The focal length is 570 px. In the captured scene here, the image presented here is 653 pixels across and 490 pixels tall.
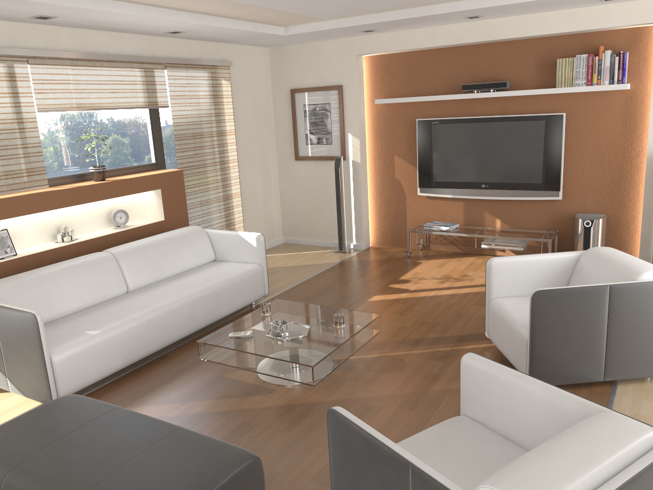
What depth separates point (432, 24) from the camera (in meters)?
5.83

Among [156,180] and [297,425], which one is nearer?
[297,425]

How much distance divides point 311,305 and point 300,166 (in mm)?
3341

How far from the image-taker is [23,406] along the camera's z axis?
3.60 meters

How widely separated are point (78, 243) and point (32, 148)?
0.86 metres

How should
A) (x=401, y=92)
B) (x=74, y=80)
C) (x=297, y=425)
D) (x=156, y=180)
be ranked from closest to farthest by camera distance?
(x=297, y=425)
(x=74, y=80)
(x=156, y=180)
(x=401, y=92)

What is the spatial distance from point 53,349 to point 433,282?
3483 millimetres

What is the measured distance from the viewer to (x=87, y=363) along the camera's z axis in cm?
364

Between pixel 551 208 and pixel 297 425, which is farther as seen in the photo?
pixel 551 208

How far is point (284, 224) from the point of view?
760 cm

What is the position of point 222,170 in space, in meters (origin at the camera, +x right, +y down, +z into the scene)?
(-1.20, -0.85, 6.49)

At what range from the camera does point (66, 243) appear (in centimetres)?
484

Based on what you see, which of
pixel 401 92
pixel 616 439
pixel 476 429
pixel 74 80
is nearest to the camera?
pixel 616 439

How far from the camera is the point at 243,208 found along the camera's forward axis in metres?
6.90

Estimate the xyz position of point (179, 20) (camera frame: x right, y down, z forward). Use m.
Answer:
(-1.23, -1.89, 4.74)

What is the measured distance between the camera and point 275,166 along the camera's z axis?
7.40 m

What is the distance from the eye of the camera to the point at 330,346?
3.51m

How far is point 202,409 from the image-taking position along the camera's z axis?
3434mm

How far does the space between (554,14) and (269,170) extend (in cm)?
369

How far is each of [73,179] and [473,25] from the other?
4.19m

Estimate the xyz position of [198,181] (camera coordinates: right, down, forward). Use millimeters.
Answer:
(-1397, -693, 6177)

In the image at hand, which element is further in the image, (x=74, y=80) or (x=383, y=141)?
(x=383, y=141)

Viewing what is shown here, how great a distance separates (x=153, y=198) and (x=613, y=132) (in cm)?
463
